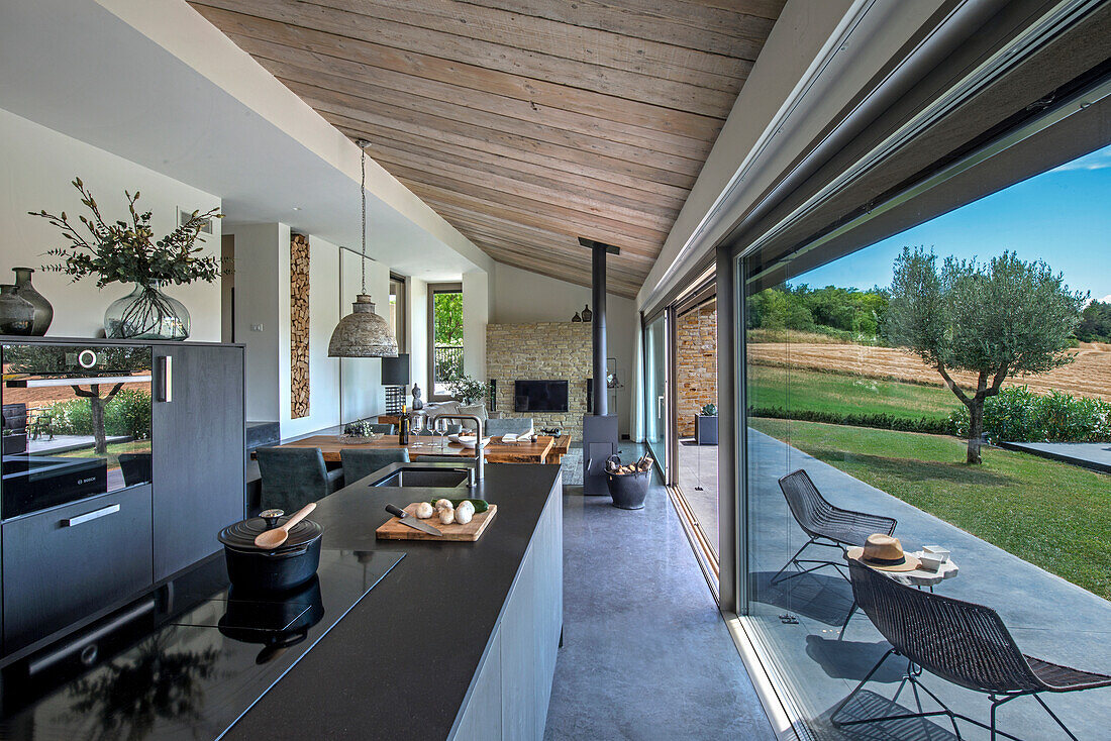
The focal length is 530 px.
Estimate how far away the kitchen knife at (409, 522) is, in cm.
156.4
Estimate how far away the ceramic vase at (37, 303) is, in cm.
228.3
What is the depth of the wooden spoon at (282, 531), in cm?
114.3
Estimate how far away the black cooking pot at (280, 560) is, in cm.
113.4
